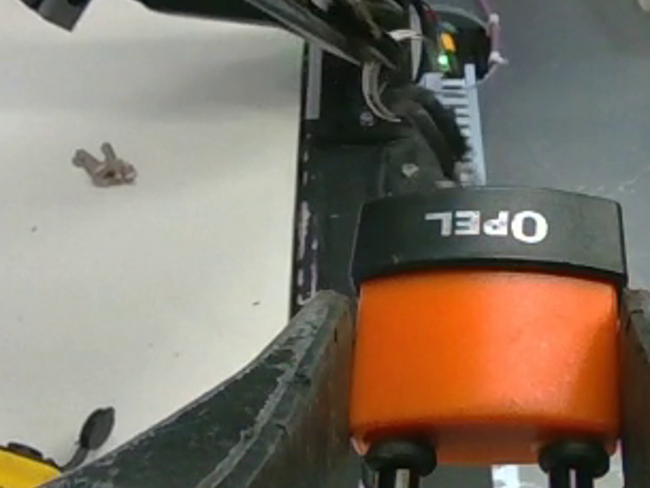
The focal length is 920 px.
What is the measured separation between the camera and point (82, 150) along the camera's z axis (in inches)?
26.88

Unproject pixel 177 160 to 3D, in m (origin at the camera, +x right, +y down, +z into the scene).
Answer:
(-0.100, -0.059, 0.674)

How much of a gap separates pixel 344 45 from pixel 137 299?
43.2 cm

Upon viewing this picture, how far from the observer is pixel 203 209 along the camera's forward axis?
647mm

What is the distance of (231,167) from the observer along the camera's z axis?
66.8 cm

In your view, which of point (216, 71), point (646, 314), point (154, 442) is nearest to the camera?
point (154, 442)

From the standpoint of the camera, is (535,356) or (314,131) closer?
(535,356)

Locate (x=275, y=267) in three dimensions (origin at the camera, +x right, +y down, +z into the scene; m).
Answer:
(-0.029, 0.014, 0.615)

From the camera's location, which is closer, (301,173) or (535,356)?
(535,356)

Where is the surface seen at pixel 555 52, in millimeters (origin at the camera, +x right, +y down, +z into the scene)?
(184, -154, 715)

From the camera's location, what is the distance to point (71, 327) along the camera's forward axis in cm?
60.0

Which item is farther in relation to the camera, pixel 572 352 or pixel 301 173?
pixel 301 173

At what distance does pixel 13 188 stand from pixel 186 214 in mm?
119

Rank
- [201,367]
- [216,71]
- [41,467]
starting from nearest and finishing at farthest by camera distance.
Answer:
[41,467] → [201,367] → [216,71]

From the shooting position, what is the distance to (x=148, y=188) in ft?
2.16

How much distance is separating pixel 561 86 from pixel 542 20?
0.08 metres

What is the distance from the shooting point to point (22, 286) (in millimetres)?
619

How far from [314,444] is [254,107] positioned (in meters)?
0.61

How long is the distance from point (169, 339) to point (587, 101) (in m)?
0.35

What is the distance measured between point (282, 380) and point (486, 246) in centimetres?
4.9

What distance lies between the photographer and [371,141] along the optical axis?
0.67 meters

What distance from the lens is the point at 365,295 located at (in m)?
0.15

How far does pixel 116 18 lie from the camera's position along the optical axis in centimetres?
76.4
